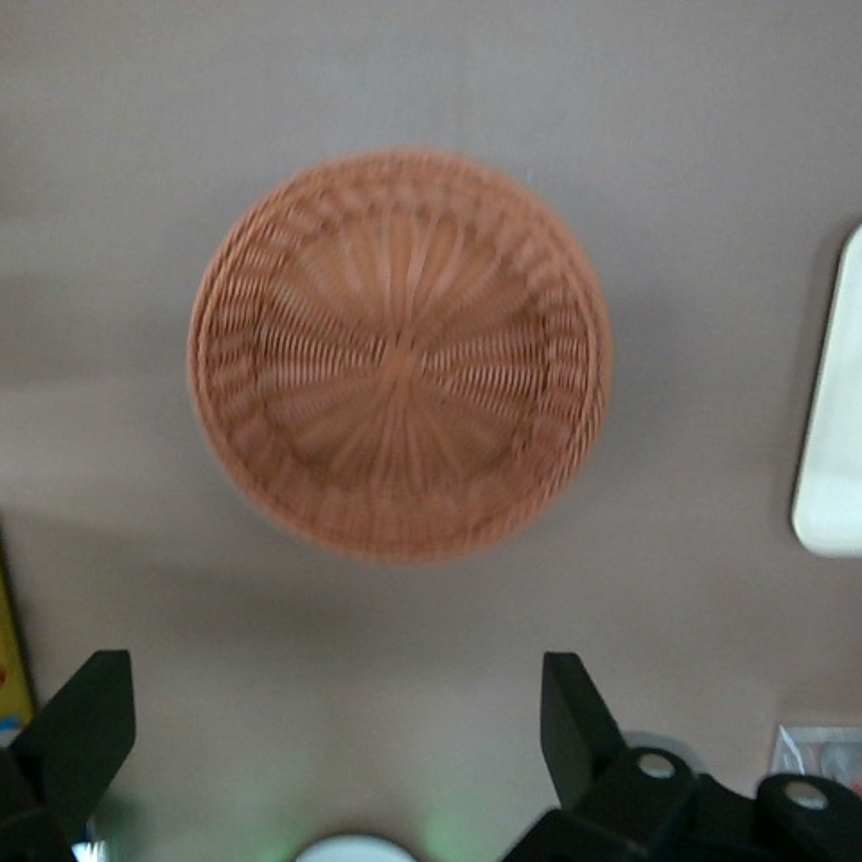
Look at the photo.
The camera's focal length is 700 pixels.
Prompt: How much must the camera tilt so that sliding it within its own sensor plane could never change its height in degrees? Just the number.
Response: 19

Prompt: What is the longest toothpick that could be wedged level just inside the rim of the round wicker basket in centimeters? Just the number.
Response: 27.5

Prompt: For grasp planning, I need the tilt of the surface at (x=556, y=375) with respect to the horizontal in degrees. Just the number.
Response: 57

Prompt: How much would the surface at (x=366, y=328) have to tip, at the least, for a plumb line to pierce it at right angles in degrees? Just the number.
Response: 5

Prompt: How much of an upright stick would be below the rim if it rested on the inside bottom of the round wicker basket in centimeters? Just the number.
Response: 4.8

